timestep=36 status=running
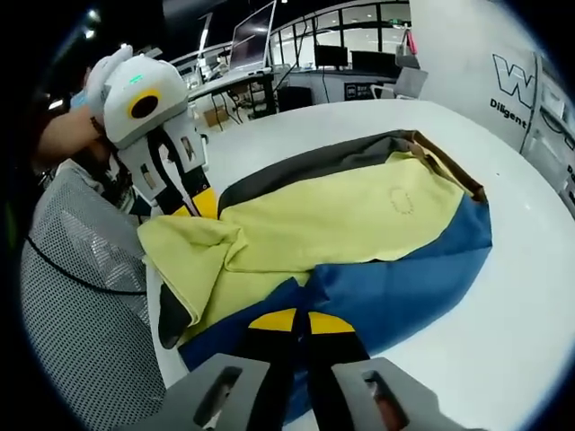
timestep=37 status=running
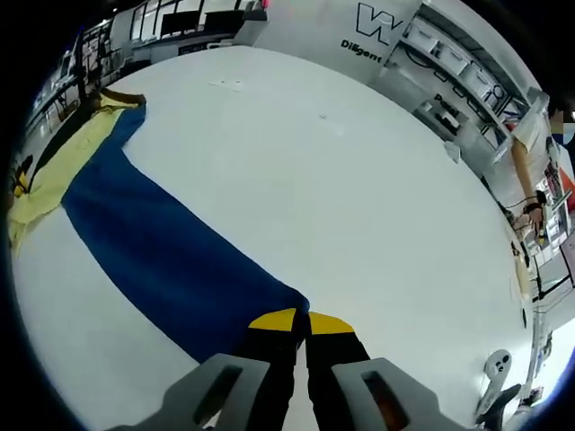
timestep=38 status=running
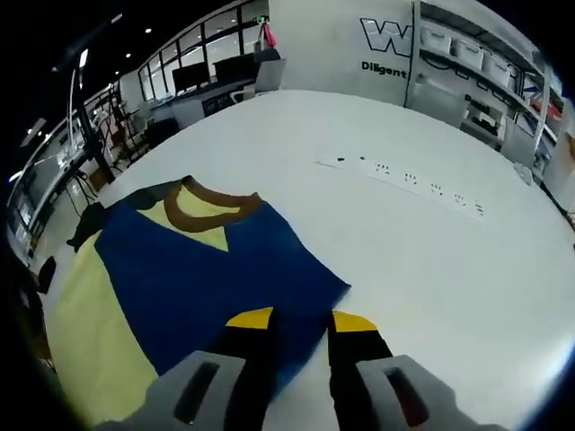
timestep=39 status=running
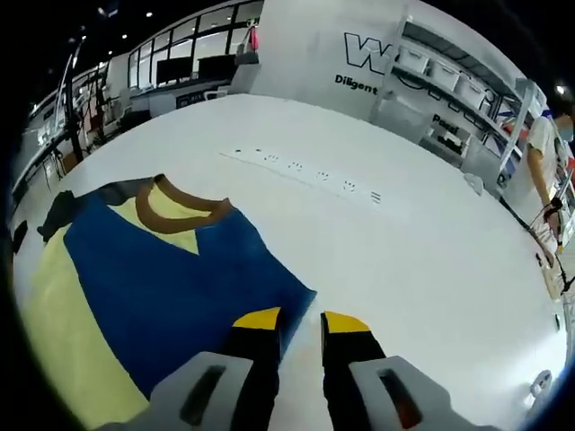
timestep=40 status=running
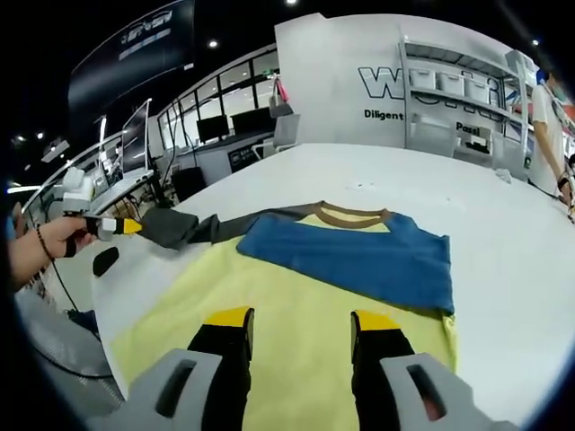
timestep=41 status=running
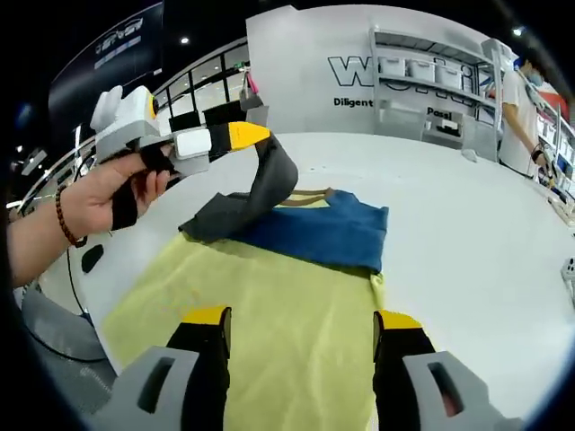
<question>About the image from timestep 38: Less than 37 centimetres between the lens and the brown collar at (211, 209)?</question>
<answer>Yes</answer>
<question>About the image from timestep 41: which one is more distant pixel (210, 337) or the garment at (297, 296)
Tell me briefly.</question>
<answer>the garment at (297, 296)</answer>
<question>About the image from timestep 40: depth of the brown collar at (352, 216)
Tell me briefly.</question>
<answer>Maybe 32.2 centimetres.</answer>
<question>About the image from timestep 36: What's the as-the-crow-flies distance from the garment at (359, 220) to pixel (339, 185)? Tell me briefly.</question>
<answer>Approximately 4.5 centimetres.</answer>
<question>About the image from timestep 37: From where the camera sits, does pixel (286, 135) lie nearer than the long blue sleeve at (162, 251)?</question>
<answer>No</answer>
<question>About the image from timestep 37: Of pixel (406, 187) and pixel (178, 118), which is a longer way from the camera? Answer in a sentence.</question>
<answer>Pixel (406, 187) is further away.</answer>
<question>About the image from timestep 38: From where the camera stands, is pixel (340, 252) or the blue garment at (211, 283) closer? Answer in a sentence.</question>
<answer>The blue garment at (211, 283) is closer.</answer>
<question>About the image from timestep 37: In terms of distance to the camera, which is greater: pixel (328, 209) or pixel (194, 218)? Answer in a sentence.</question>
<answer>Pixel (328, 209) is farther.</answer>
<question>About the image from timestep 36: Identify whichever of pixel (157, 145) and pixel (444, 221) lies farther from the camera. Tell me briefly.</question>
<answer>Pixel (444, 221), by depth.</answer>
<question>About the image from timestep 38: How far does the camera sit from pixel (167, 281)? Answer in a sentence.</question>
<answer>It's roughly 12.3 centimetres from the lens.</answer>
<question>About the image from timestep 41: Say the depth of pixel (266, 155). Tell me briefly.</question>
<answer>18.9 centimetres.</answer>
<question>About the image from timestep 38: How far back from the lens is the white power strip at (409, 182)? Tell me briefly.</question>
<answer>21.7 centimetres or so.</answer>
